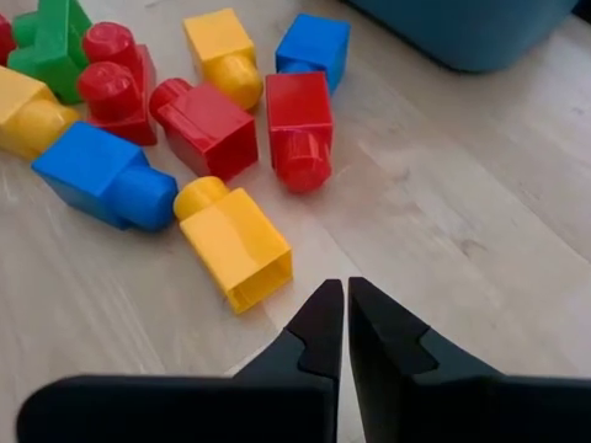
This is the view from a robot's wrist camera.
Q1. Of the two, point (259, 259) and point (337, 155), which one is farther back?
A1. point (337, 155)

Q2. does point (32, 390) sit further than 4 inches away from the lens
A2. yep

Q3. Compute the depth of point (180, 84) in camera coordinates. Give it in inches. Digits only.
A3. 8.2

